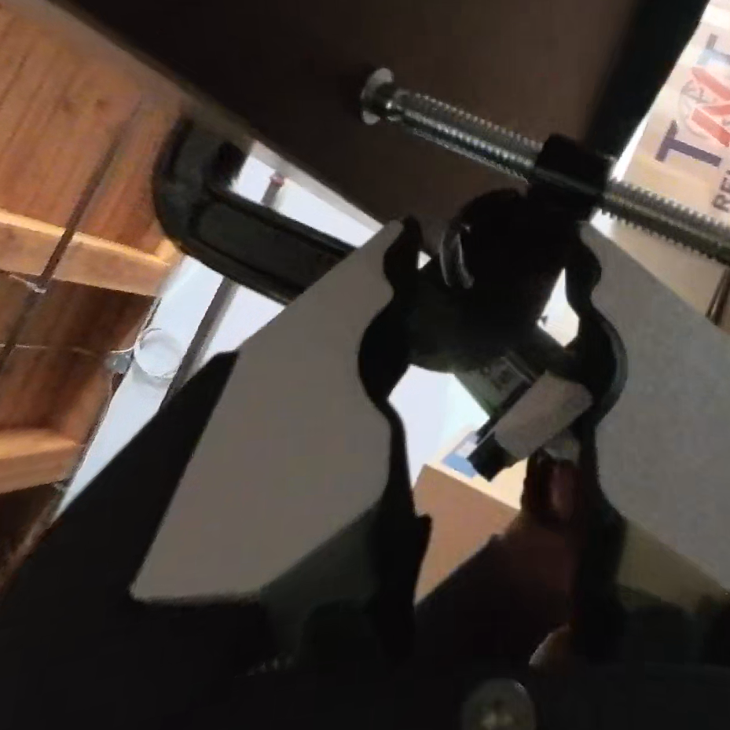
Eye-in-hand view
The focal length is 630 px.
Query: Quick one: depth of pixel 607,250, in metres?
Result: 0.11 m
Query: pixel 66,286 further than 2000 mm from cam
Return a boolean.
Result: true
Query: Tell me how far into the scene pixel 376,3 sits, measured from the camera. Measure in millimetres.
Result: 177 mm
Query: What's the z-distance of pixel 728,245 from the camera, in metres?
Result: 0.16 m
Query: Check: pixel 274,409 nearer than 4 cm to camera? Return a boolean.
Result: false
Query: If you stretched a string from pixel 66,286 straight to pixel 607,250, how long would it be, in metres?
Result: 4.30 m
